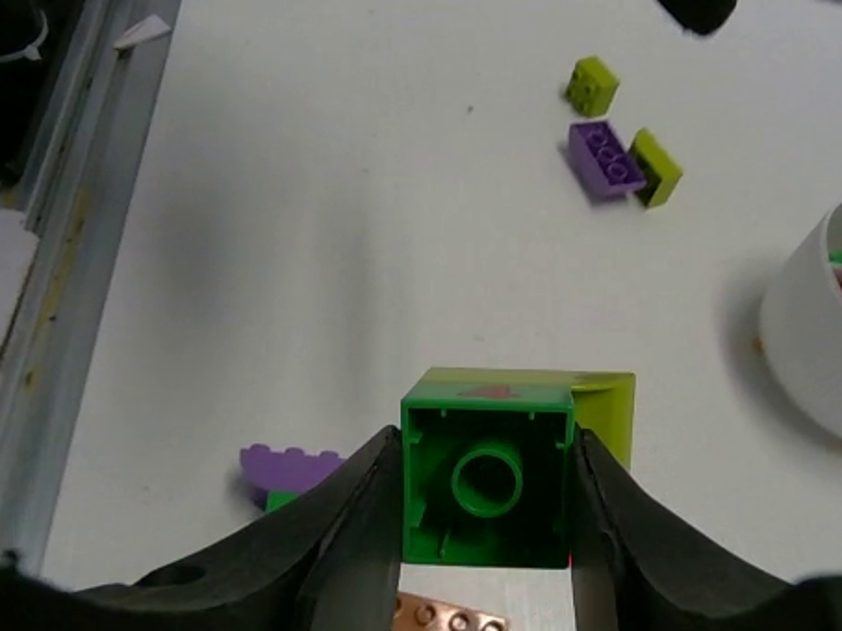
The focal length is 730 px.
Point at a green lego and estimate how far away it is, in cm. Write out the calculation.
Location: (590, 90)
Opposite edges: (571, 77), (613, 98)
Span in the image = sqrt((613 - 571)**2 + (98 - 77)**2) = 47 px
True span ~ 3.6 cm
Depth = focal length * true span / span in the image = 730 * 3.6 / 47 = 55.9 cm
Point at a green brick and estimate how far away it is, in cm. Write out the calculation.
Location: (657, 164)
Opposite edges: (631, 150), (670, 195)
Span in the image = sqrt((670 - 631)**2 + (195 - 150)**2) = 60 px
True span ~ 4.2 cm
Depth = focal length * true span / span in the image = 730 * 4.2 / 60 = 51.1 cm
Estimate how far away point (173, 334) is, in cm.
38.6
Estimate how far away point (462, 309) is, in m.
0.441
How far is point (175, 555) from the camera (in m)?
0.331
